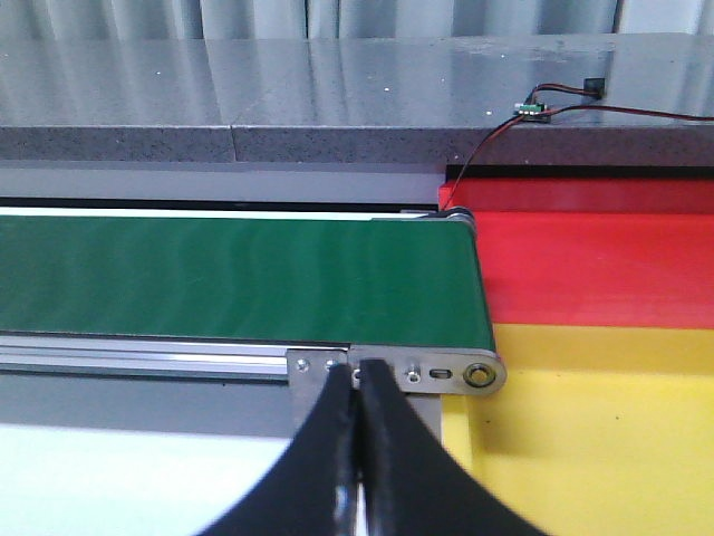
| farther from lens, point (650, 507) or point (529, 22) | point (529, 22) |
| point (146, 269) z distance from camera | 37 centimetres |
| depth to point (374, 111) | 59 centimetres |
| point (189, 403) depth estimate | 35 centimetres |
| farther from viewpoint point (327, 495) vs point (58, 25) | point (58, 25) |
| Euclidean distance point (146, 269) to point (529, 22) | 94 centimetres |
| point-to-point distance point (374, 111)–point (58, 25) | 90 centimetres |
